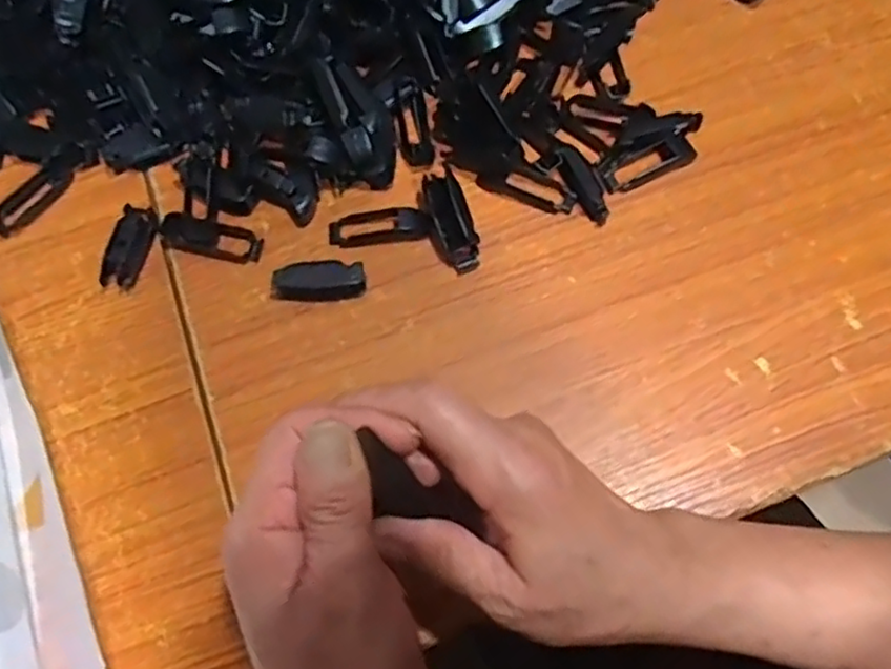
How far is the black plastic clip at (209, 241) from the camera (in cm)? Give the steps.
Edges: (160, 226), (261, 251)
Real span ~ 5.9 cm
Span in the image = sqrt((261 - 160)**2 + (251 - 226)**2) = 104 px
Focal length ~ 710 px
Distance = focal length * real span / span in the image = 710 * 5.9 / 104 = 40.3 cm
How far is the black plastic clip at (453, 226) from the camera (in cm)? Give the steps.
Edges: (433, 174), (467, 272)
Real span ~ 5.7 cm
Span in the image = sqrt((467 - 433)**2 + (272 - 174)**2) = 104 px
Distance = focal length * real span / span in the image = 710 * 5.7 / 104 = 38.9 cm
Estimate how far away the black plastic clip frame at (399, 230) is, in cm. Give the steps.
Edges: (328, 232), (429, 221)
Real span ~ 5.7 cm
Span in the image = sqrt((429 - 328)**2 + (232 - 221)**2) = 102 px
Distance = focal length * real span / span in the image = 710 * 5.7 / 102 = 39.7 cm
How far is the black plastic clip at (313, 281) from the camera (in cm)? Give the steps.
Edges: (271, 284), (366, 278)
Real span ~ 5.2 cm
Span in the image = sqrt((366 - 271)**2 + (284 - 278)**2) = 95 px
Distance = focal length * real span / span in the image = 710 * 5.2 / 95 = 38.9 cm
